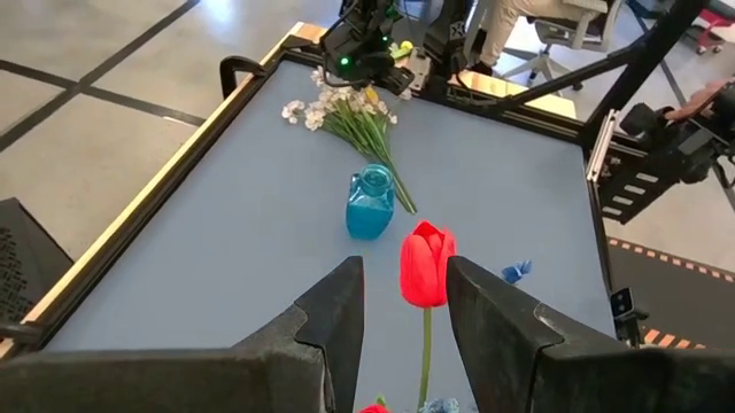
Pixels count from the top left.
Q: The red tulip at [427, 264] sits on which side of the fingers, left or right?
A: That's right.
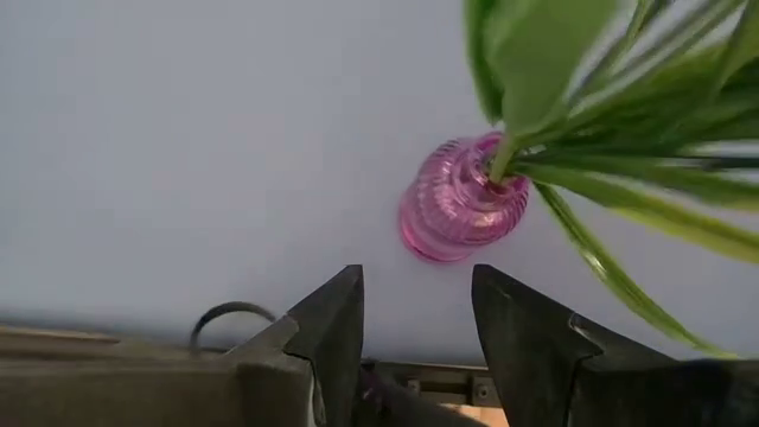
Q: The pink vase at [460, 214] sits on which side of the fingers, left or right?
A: That's right.
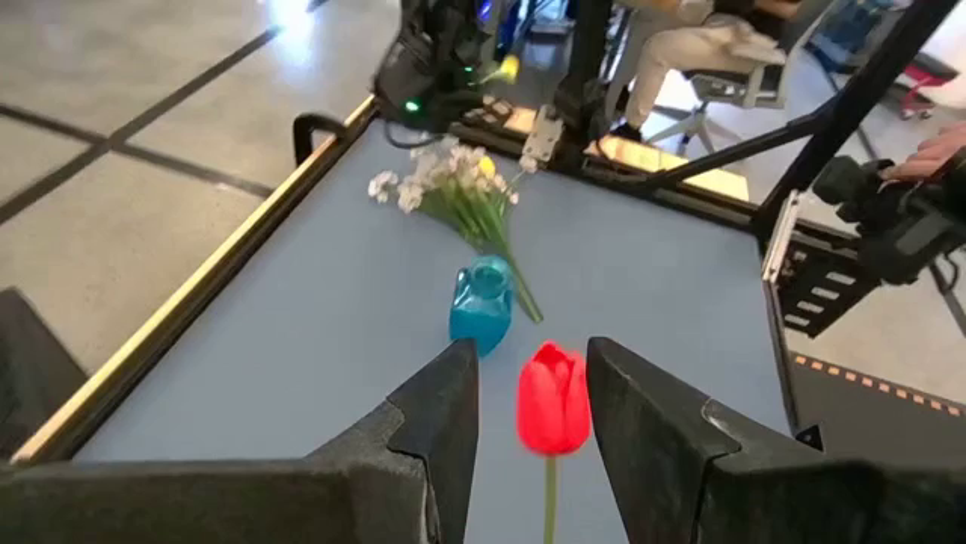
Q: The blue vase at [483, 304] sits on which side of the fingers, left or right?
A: That's left.
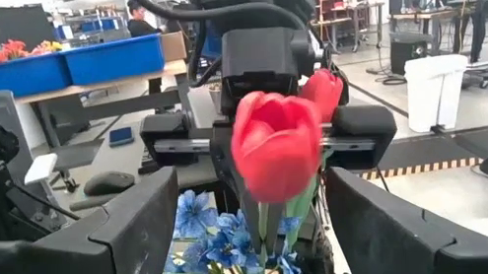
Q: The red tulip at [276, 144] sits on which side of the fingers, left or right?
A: That's right.
